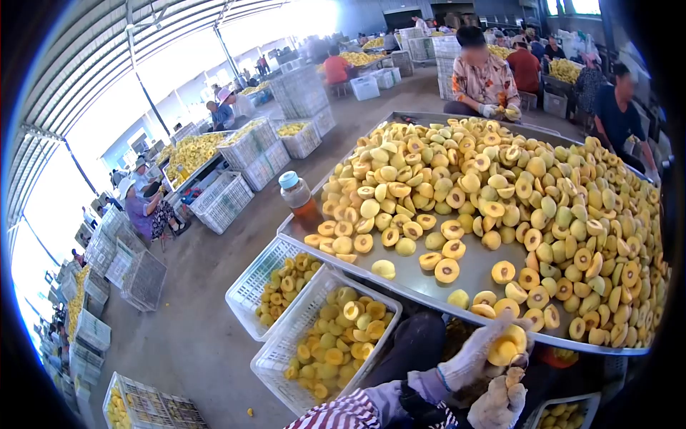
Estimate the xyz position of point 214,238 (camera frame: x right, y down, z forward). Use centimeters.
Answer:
(-124.2, 26.4, 187.5)

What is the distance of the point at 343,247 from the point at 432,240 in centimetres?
28.8

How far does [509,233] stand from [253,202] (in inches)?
77.85

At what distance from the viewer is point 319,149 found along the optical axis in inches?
95.35

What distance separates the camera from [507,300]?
408mm

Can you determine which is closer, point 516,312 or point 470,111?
point 516,312

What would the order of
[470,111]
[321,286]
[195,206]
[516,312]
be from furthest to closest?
[195,206] > [470,111] > [321,286] > [516,312]

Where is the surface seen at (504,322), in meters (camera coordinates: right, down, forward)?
(0.236, 0.162, 0.225)

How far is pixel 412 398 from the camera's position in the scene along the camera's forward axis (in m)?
0.233

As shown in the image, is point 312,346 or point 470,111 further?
point 470,111

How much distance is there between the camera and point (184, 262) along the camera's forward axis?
5.325 feet

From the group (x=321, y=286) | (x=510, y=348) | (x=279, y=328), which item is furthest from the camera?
(x=321, y=286)

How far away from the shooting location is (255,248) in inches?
64.09

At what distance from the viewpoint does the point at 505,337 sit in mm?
216

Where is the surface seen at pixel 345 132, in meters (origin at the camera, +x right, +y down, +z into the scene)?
(0.031, -0.893, 2.391)

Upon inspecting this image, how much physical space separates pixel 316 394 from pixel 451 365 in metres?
0.676

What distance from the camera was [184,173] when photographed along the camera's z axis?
1793 mm

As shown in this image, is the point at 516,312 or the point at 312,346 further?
the point at 312,346

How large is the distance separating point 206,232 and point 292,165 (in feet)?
3.794

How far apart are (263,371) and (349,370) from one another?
33.8 centimetres

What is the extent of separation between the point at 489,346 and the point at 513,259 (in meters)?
0.503

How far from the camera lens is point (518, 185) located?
1.779 feet

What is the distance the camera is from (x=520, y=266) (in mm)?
553
